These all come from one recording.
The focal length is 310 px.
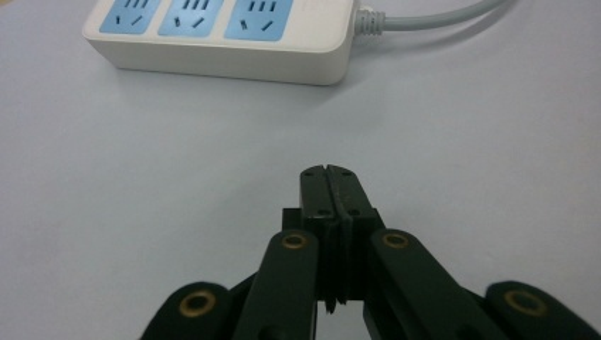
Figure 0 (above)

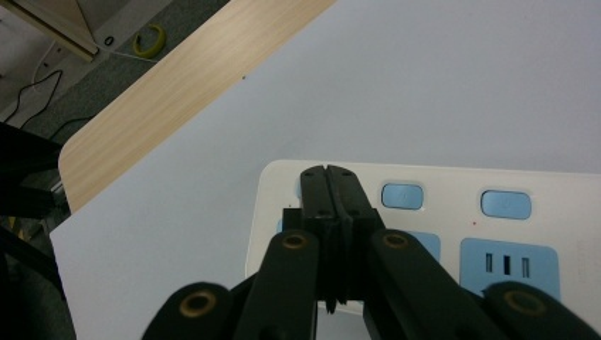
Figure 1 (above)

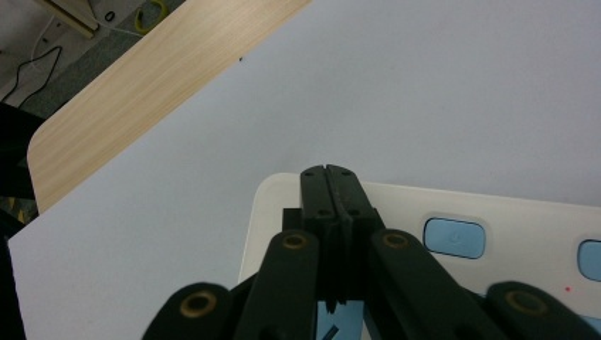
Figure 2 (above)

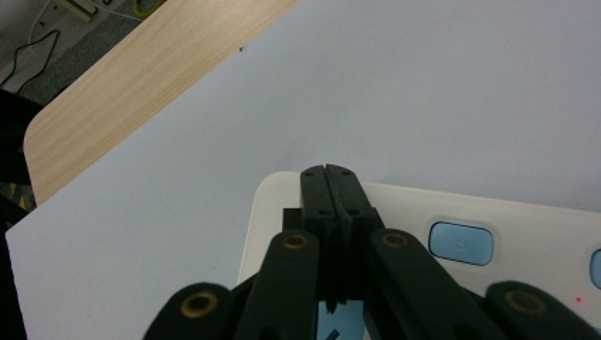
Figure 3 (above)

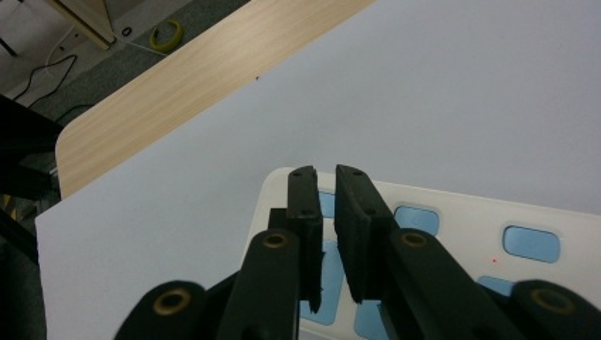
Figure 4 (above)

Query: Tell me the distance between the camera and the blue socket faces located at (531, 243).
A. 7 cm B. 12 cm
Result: B.
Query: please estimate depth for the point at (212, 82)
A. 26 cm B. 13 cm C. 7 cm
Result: A.
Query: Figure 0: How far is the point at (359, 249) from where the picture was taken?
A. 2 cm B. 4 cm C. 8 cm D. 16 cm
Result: C.
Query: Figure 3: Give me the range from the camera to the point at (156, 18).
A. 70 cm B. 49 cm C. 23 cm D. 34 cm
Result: C.
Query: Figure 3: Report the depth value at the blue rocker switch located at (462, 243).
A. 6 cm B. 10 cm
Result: B.
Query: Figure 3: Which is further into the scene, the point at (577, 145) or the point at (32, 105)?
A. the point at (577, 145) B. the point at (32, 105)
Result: B.
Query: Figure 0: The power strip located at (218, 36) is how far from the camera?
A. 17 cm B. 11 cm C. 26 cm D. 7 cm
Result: A.
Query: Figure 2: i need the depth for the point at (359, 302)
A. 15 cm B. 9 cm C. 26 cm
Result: B.
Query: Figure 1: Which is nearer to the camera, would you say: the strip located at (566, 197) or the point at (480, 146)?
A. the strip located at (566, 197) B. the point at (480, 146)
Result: A.
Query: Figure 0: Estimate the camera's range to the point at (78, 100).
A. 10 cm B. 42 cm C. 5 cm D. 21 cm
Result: D.
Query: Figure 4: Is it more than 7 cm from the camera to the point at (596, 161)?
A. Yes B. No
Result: A.
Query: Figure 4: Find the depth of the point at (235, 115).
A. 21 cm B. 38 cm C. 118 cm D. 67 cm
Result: A.
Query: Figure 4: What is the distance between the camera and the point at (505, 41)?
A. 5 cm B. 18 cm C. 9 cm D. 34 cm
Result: B.
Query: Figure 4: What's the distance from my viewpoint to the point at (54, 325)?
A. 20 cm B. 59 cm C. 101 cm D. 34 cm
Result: A.
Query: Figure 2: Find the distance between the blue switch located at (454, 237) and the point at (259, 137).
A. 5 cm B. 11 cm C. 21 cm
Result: B.
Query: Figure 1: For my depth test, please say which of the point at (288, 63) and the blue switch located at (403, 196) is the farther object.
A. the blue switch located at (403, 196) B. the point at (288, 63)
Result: B.
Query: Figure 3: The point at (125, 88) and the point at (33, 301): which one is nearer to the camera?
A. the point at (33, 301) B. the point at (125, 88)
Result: A.
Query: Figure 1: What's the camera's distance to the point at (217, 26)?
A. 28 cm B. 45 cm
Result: A.
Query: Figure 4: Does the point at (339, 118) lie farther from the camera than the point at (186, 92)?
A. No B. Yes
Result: A.
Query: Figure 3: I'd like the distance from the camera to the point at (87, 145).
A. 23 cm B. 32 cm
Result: A.
